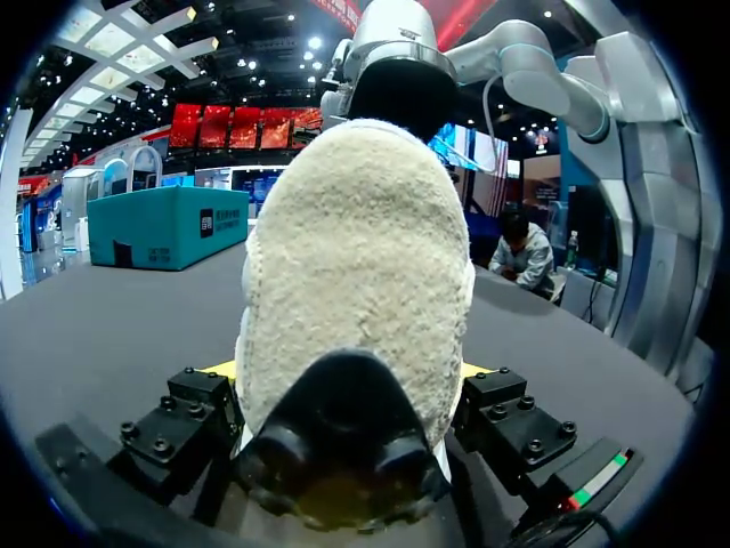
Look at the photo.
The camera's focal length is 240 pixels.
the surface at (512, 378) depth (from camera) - 7 centimeters.
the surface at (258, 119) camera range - 397 centimeters.
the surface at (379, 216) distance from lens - 6 centimeters.
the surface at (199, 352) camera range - 15 centimeters.
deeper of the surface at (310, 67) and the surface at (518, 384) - The surface at (310, 67).
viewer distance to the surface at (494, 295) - 33 centimeters.
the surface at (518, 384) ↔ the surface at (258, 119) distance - 551 centimeters.
